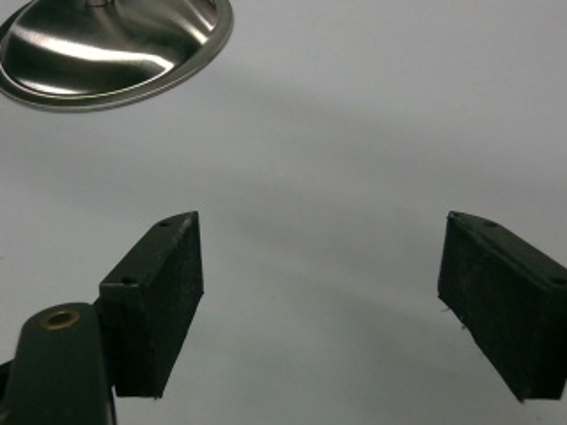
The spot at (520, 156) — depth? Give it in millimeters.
158 mm.

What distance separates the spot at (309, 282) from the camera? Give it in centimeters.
13.2 cm.

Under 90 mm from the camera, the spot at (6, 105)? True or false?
False.

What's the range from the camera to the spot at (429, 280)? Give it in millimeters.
130 mm.

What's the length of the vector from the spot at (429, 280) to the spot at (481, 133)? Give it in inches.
3.0 in.

